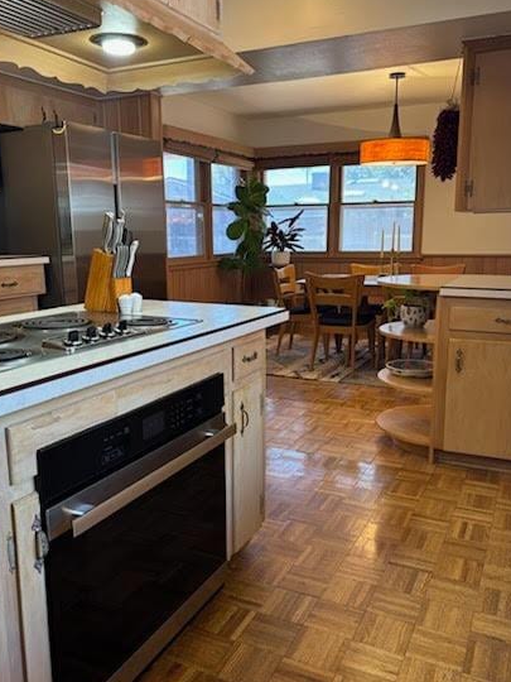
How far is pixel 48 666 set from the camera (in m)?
1.18

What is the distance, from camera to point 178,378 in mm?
1561

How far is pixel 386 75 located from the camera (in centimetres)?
499

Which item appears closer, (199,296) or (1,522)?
(1,522)

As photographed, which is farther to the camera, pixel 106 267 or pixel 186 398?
pixel 106 267

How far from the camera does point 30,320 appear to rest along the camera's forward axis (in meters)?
1.89

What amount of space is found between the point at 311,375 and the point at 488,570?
2713mm

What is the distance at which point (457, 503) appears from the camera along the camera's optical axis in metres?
2.57

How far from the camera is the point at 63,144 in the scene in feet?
11.7

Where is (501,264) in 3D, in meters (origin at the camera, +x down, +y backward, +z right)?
(-0.78, -6.14, 2.50)

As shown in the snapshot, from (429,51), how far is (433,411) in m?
1.87

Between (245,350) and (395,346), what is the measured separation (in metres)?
3.04

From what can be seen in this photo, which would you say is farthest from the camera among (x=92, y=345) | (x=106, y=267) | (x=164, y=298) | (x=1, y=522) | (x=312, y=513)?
(x=164, y=298)

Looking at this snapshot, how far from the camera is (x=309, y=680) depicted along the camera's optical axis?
155cm

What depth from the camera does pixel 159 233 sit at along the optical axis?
4.41m

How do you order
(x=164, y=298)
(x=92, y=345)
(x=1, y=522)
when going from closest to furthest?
(x=1, y=522) < (x=92, y=345) < (x=164, y=298)

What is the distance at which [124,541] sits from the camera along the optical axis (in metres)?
1.38

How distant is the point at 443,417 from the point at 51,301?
242cm

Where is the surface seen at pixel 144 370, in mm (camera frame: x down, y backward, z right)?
(71, -1411, -264)

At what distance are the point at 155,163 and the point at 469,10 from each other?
2341 mm

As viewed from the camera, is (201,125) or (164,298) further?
(201,125)

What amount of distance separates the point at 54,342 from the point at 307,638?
1.10m

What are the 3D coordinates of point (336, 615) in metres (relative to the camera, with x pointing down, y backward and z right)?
(0.83, -1.81, 0.25)
